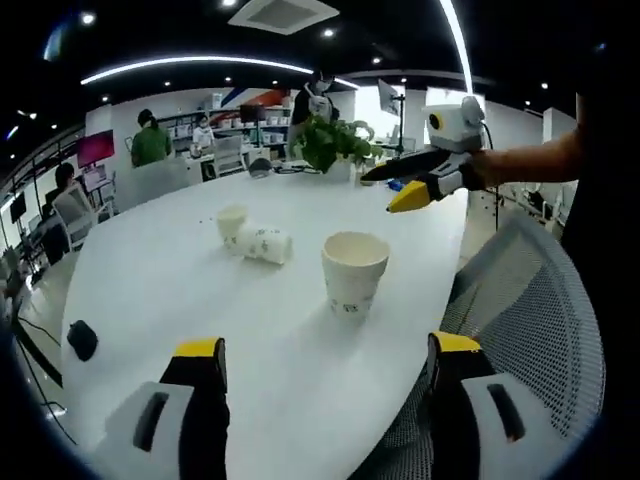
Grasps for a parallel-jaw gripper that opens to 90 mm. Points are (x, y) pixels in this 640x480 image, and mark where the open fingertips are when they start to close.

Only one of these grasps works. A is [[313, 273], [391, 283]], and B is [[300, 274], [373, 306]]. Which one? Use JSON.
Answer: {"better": "A", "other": "slips"}

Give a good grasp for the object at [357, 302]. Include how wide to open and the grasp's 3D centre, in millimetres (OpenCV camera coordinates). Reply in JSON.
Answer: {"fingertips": [[316, 263], [392, 271]], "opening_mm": 90, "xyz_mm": [34, 33, 240]}

